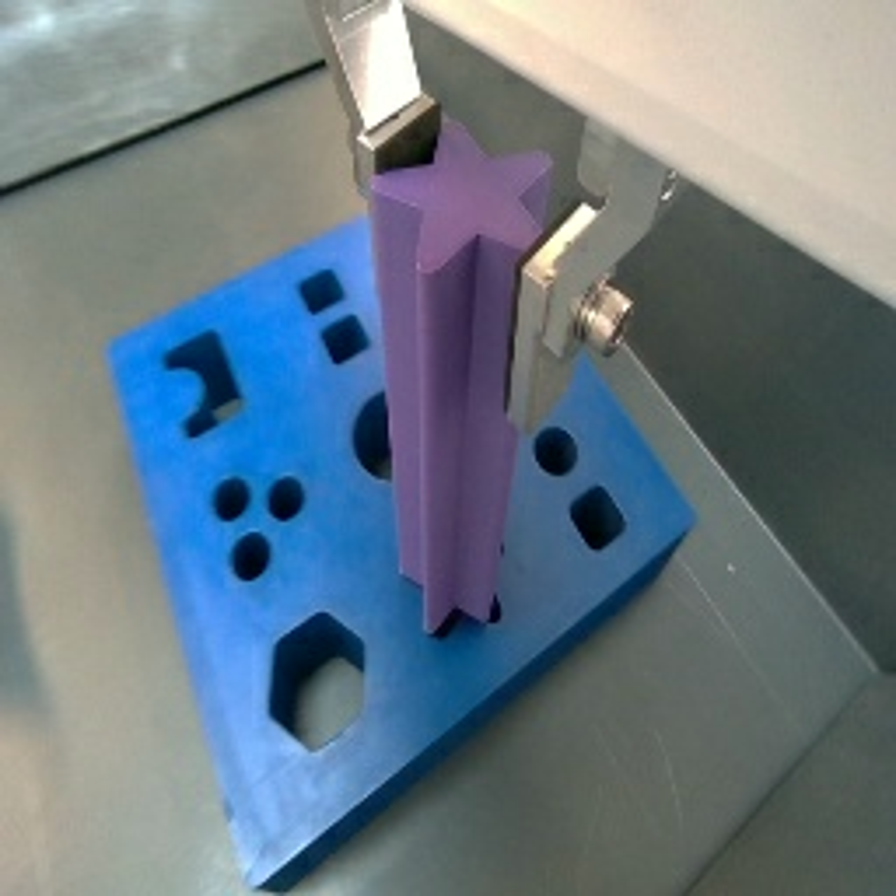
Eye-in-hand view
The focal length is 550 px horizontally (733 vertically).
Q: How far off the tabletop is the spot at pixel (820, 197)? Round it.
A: Its height is 24 cm.
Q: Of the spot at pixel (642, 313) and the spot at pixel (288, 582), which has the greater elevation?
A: It's the spot at pixel (288, 582).
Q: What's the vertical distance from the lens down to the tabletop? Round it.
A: It's 28 cm up.
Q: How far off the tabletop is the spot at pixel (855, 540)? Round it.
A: It's 3 cm up.
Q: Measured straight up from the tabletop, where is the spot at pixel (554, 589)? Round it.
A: Its height is 5 cm.
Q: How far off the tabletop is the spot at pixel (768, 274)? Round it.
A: Its height is 8 cm.
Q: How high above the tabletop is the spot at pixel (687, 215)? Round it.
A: Its height is 8 cm.
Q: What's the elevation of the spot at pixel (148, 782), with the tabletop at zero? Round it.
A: It's 0 cm up.
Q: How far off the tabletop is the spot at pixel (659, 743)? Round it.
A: Its height is 0 cm.
